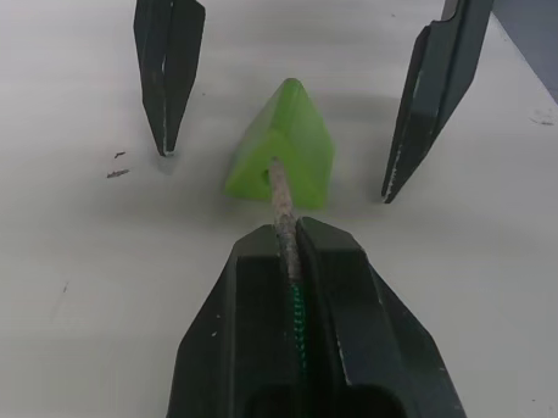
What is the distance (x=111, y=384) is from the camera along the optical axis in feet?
0.354

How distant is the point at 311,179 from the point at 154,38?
0.063 metres

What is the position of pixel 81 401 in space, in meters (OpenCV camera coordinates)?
(-0.044, 0.043, 0.105)

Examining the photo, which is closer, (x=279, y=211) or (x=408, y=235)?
(x=279, y=211)

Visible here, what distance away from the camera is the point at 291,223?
10.0 centimetres

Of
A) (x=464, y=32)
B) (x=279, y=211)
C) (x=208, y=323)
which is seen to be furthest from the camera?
(x=464, y=32)

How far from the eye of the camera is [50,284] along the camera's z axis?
0.125 m

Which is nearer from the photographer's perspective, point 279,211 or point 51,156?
point 279,211

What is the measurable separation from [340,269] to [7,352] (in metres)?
0.087

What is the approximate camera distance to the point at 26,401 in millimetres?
105

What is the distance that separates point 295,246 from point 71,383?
0.062 meters

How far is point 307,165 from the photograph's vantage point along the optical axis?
140mm

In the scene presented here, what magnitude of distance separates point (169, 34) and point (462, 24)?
8.2 centimetres

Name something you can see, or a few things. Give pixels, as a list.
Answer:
- lace (297, 317)

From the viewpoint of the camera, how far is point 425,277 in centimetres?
13.4

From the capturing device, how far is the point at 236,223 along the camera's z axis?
14.4 cm

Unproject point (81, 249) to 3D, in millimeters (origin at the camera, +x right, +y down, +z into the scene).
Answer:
(-57, 12, 134)

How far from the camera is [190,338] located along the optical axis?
7.1 centimetres
